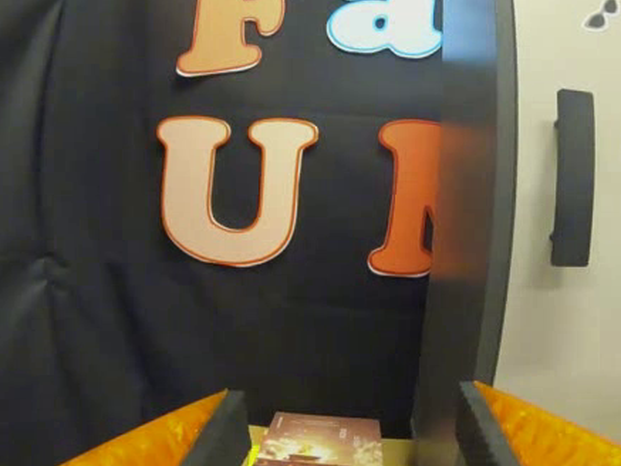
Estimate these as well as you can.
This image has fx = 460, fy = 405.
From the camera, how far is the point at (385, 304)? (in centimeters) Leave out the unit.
79.6
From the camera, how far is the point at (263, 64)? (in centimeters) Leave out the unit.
81.7
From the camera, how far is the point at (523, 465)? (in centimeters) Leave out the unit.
9.4
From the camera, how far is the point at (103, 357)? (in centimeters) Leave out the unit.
86.1
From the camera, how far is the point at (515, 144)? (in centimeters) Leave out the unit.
33.1
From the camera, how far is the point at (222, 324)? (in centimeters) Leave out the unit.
84.2
